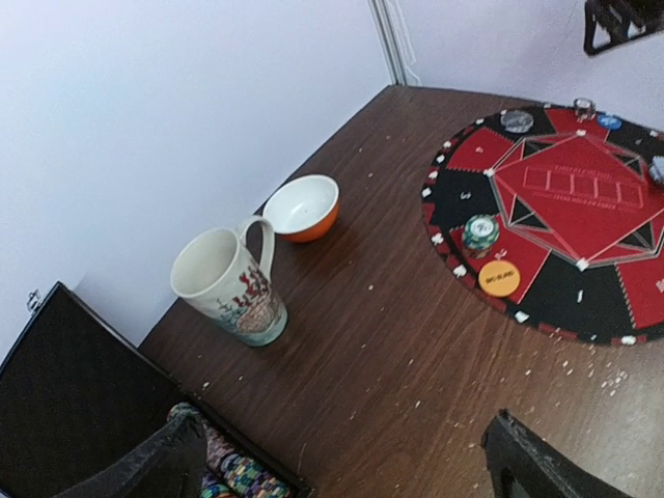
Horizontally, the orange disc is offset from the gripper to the right.
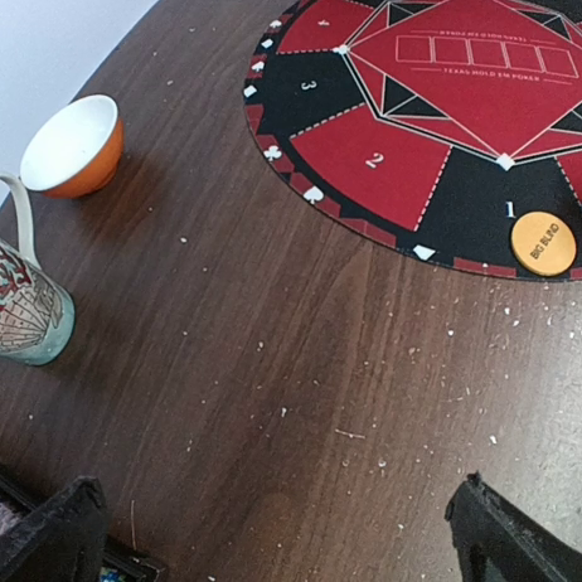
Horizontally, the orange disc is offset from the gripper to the right.
